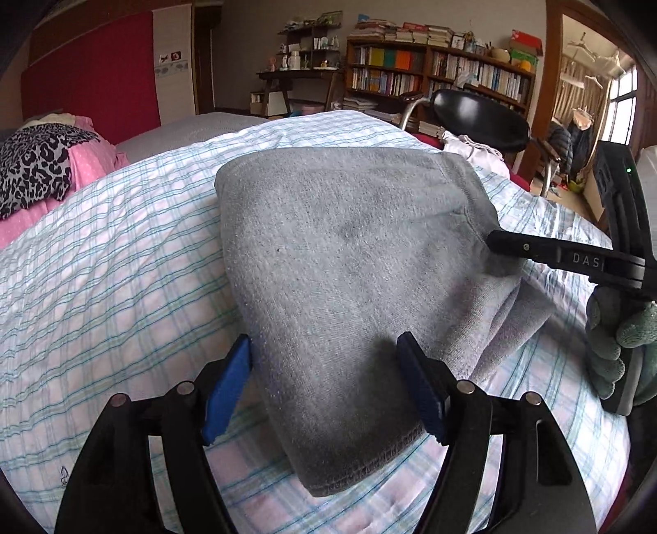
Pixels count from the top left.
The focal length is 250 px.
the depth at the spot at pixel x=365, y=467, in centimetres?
Depth: 7.4 cm.

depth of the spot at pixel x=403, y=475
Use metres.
0.096 m.

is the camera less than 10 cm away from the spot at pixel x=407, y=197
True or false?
false

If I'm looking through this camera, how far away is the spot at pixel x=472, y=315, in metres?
The depth is 0.131 m.

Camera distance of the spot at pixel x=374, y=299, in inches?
Maybe 5.5 in.

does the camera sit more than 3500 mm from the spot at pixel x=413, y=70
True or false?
false

